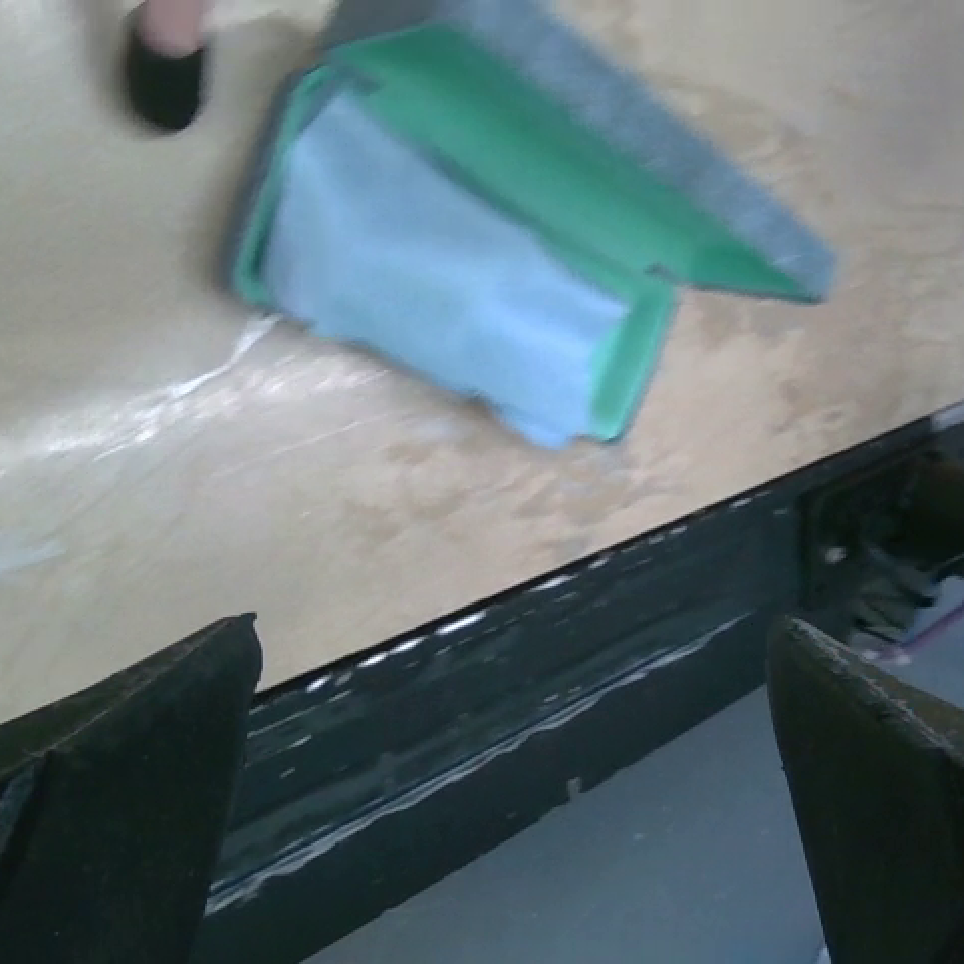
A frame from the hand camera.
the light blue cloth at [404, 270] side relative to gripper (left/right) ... Left
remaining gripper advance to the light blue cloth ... 0.141 meters
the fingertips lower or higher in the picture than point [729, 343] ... Lower
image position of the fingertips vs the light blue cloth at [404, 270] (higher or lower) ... Lower
